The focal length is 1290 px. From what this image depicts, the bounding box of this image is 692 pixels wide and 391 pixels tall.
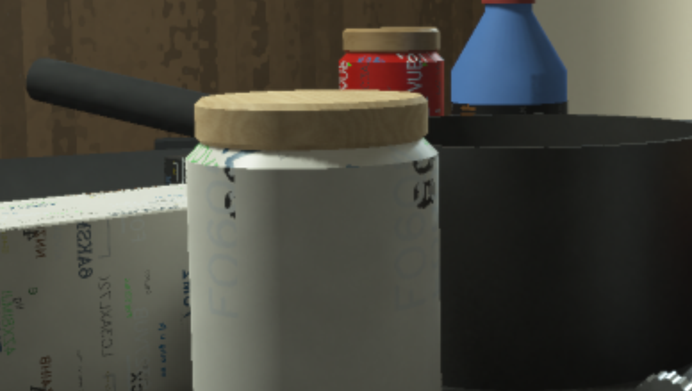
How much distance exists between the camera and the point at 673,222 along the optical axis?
1.654 ft

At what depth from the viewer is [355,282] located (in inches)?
16.29

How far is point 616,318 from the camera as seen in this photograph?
1.629 ft

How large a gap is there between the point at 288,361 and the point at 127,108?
0.25 metres

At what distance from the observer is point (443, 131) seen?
2.105ft

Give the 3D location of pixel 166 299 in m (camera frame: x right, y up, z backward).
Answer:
(-0.064, -0.037, -0.478)

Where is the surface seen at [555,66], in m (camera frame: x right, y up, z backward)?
(0.112, 0.069, -0.681)

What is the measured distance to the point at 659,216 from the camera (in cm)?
49.9

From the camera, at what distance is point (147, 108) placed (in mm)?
628

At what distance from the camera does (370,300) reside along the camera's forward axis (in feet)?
1.37

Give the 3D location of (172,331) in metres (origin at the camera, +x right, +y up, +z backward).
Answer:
(-0.062, -0.049, -0.481)

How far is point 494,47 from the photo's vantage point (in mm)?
678

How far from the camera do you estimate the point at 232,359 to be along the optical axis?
424 millimetres
